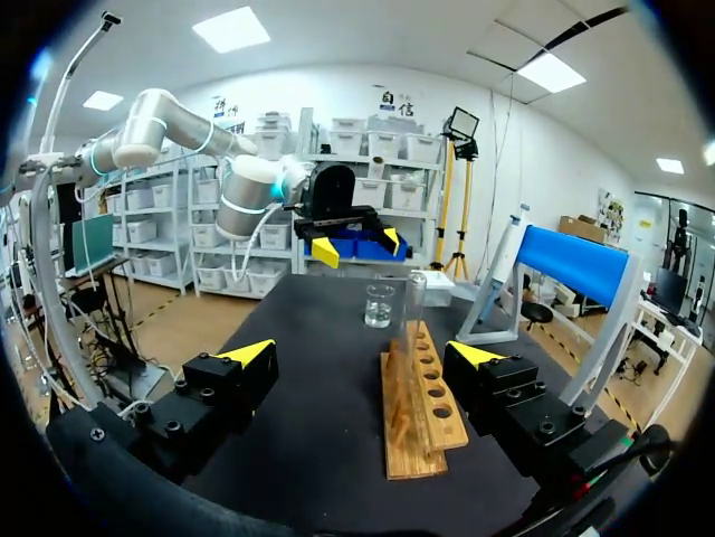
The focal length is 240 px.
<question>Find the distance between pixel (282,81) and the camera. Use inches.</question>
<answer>Maybe 78.0 in.</answer>
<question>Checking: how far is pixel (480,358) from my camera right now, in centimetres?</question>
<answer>7.9 cm from the camera.</answer>
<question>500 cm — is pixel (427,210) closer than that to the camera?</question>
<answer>Yes.</answer>
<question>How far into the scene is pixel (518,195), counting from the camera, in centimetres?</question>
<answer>It's 236.1 cm away.</answer>
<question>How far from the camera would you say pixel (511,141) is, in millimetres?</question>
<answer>I'd estimate 2186 mm.</answer>
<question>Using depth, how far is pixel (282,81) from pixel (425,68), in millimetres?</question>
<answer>1615 mm or so.</answer>
